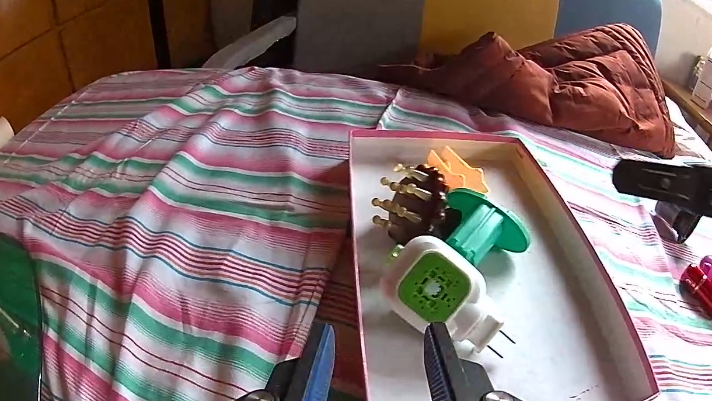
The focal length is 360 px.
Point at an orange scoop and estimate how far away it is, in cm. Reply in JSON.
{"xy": [459, 169], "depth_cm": 31.9}
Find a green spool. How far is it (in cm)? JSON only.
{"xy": [488, 228], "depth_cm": 25.1}
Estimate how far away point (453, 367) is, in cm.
8.8
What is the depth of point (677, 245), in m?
0.327
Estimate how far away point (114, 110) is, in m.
0.460
